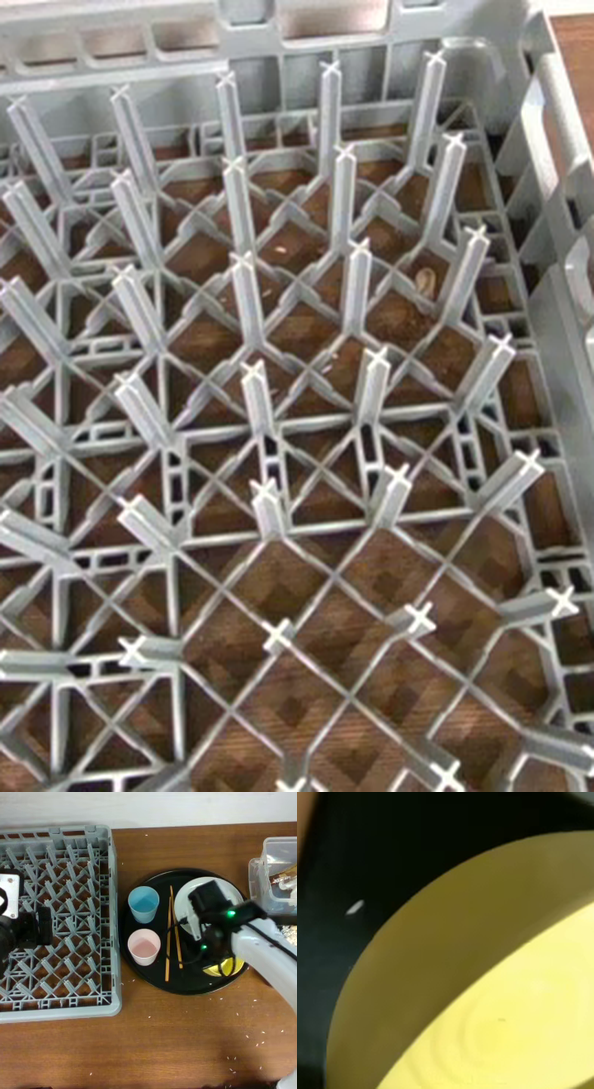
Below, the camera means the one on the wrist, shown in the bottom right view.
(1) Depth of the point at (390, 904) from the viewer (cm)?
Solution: Roughly 16.8 centimeters.
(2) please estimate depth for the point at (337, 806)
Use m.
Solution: It's about 0.155 meters away.
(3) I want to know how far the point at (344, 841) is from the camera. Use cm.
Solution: Looks like 15.9 centimeters.
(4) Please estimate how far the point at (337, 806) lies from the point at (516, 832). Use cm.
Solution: It's about 5.9 centimeters.
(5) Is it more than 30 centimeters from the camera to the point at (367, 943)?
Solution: nope
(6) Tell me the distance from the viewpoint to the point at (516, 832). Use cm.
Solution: Its depth is about 16.5 centimeters.
